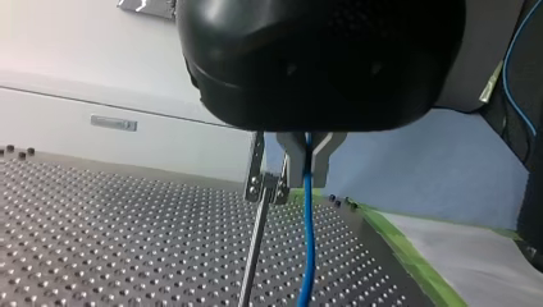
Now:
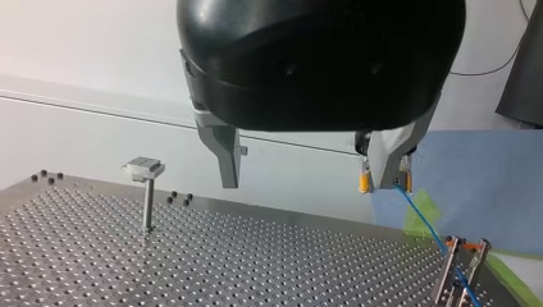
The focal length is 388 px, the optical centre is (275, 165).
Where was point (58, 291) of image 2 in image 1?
out of view
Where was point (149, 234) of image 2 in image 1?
out of view
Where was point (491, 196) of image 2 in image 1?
[384, 167]
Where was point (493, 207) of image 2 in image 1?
[386, 177]
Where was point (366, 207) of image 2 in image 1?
hidden
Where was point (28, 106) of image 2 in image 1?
out of view
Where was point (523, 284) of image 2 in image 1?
[399, 234]
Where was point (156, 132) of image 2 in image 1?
[27, 102]
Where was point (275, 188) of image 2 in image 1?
[171, 169]
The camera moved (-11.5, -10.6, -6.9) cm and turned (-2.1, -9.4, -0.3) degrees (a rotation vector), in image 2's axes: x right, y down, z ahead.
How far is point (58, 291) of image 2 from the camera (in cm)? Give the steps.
Match in image 1: out of view, so can't triangulate
Depth by eye ≈ 42.7 cm
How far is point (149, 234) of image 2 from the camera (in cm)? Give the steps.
Match in image 1: out of view, so can't triangulate
Depth by eye ≈ 57.3 cm
